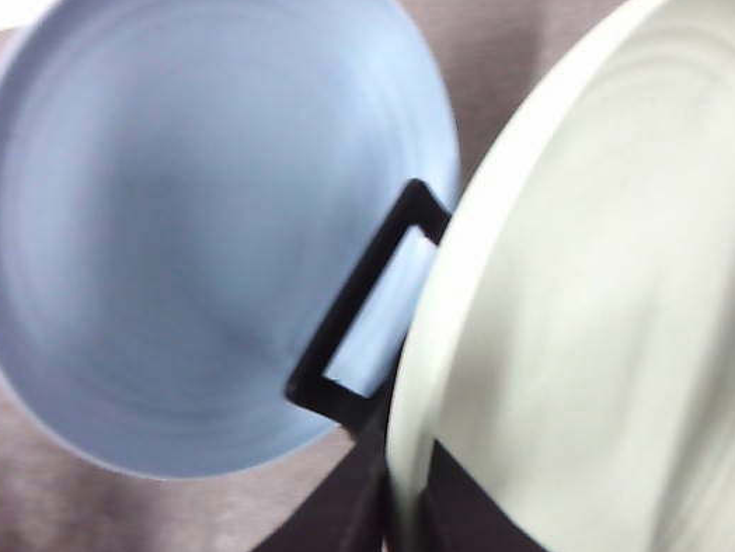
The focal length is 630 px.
Q: what is the distance from camera to pixel (34, 143) minus the distance to pixel (662, 292)
A) 4.0 centimetres
B) 2.8 centimetres
C) 5.9 centimetres
A: B
Q: Looking at this photo, is pixel (61, 174) or pixel (375, 313) farther from where the picture was taken?
A) pixel (375, 313)
B) pixel (61, 174)
A: A
Q: Depth to pixel (289, 211), please.
A) 55.1 centimetres
B) 26.9 centimetres
A: B
Q: Which is further into the scene, pixel (414, 304) or pixel (309, 127)?
A) pixel (309, 127)
B) pixel (414, 304)
A: B
Q: If you stretched a string from pixel (34, 143) straight to pixel (289, 211), how long would it be?
A) 2.5 centimetres
B) 3.9 centimetres
C) 6.3 centimetres
D) 9.9 centimetres
A: D
